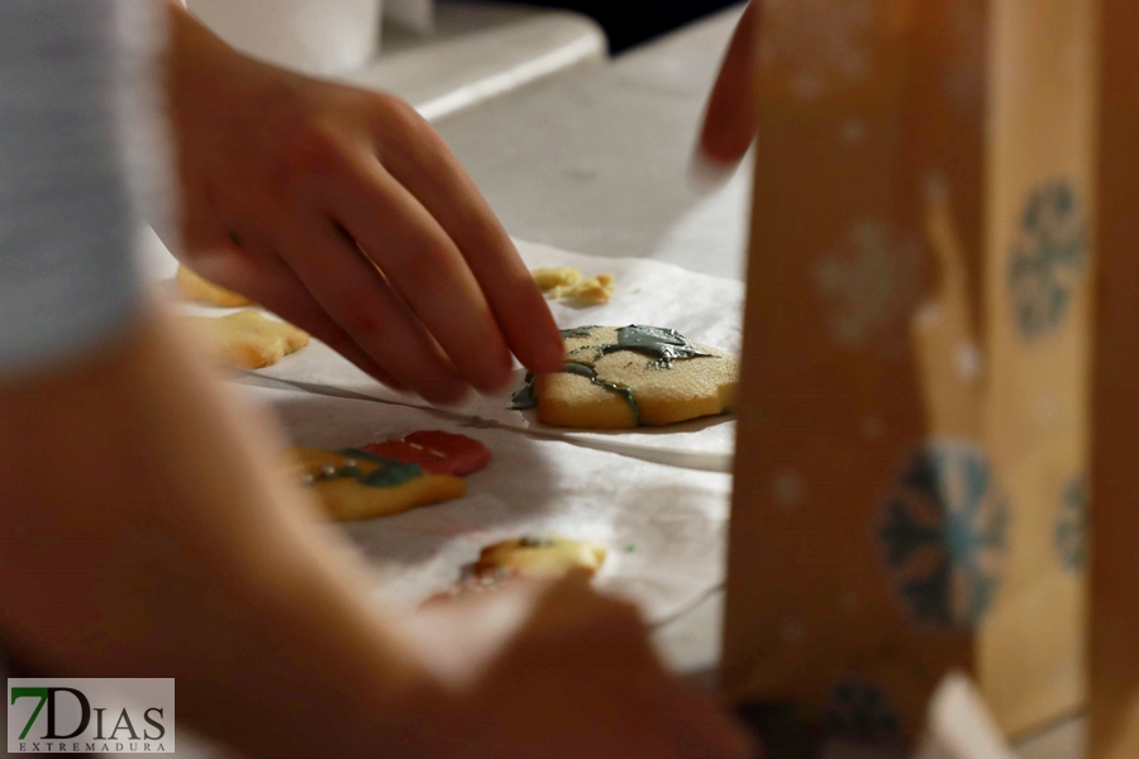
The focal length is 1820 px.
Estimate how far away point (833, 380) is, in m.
0.413
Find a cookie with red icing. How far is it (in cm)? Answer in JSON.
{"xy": [370, 483], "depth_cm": 52.8}
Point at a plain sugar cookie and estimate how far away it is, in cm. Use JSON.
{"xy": [630, 380], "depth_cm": 58.6}
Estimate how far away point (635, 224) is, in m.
0.783
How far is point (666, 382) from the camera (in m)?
0.583
